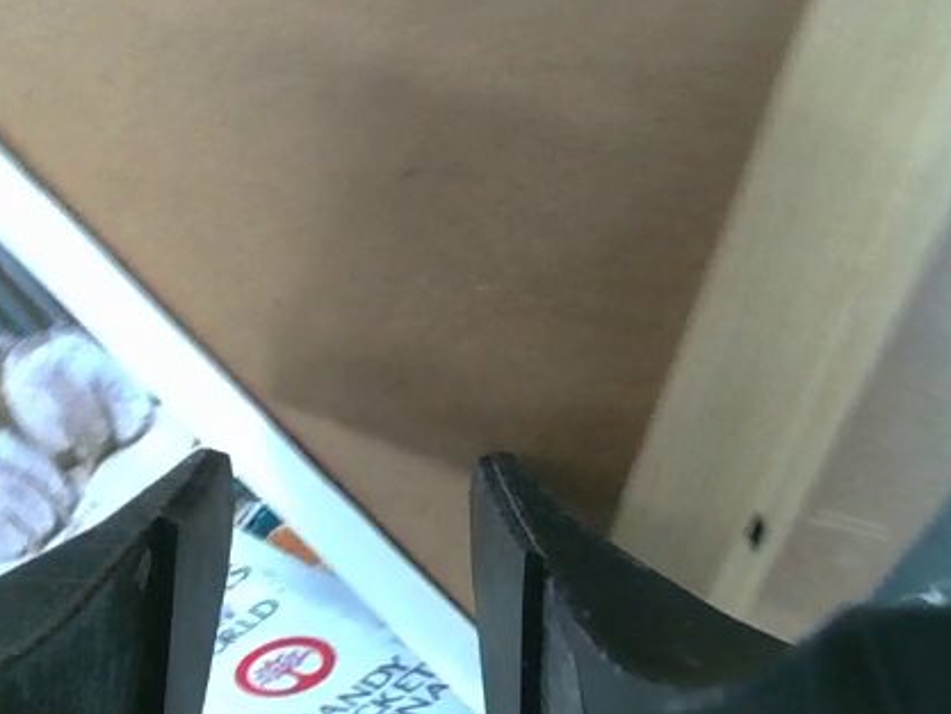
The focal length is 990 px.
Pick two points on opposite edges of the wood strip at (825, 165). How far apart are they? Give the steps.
Actual span: about 2.3 cm
Edge pixels: (759, 134), (944, 223)
Span in pixels = sqrt((944 - 759)^2 + (223 - 134)^2) = 205 px
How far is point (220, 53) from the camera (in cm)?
13.8
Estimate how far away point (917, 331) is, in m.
0.117
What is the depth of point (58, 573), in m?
0.094
